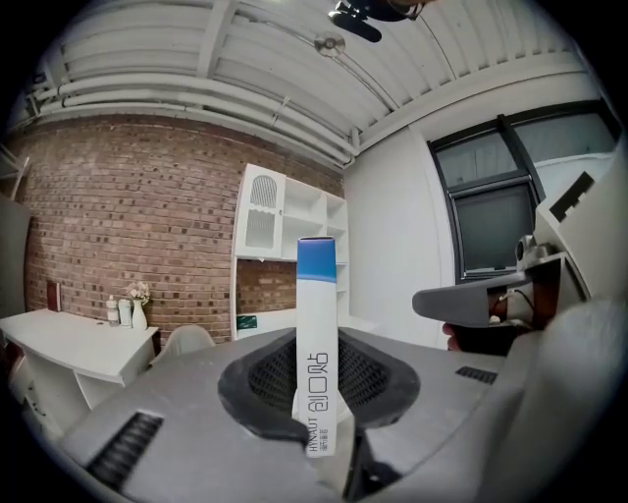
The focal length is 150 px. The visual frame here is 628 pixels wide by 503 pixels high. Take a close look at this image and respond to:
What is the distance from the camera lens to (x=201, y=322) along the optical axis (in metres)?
0.904

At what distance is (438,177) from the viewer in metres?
1.048

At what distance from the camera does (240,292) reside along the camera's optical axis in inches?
44.14

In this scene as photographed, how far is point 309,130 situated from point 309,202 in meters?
0.886

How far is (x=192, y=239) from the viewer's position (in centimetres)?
94.5

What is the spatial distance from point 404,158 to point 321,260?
1.866 meters

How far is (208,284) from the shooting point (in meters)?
0.982

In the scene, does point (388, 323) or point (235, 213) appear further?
point (388, 323)

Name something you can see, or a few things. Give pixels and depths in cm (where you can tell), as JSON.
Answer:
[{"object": "white shelf", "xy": [289, 246], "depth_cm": 136.6}, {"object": "brick wall", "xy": [118, 227]}]

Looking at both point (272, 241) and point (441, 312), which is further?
point (272, 241)

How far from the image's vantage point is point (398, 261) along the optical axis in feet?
4.339

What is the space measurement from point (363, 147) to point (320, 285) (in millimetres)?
2213

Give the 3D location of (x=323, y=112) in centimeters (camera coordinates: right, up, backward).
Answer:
(11.6, 165.2, -139.0)

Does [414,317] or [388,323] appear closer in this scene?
[414,317]

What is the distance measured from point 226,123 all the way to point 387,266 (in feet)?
7.295

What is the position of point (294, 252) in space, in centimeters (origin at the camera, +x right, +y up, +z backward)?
(-17.7, -2.7, -138.6)

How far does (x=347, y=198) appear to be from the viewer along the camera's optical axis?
199.6 centimetres

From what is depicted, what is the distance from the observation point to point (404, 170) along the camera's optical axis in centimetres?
131.4
